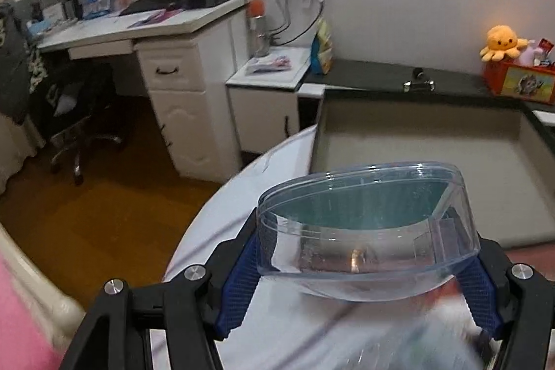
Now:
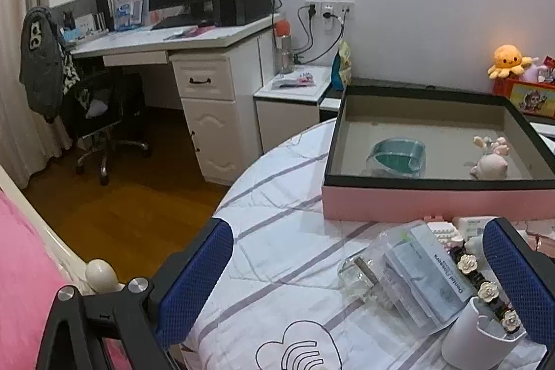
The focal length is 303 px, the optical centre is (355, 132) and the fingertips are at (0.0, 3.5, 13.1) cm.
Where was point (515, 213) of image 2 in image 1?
[543, 264]
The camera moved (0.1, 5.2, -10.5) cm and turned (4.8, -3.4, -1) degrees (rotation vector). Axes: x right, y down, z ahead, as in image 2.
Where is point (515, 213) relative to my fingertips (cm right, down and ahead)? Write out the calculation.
Same point in image 1: (543, 264)
Lens distortion: too large to triangulate
Depth: about 29.8 cm
Right of the camera: about 18.1 cm
Down from the camera: about 9.1 cm
Offset = (right, down, depth) - fingertips = (18.1, 9.1, 29.8) - (0.0, 3.5, 13.1) = (18.1, 5.6, 16.7) cm
If I closed now, would that point be between the fingertips? no
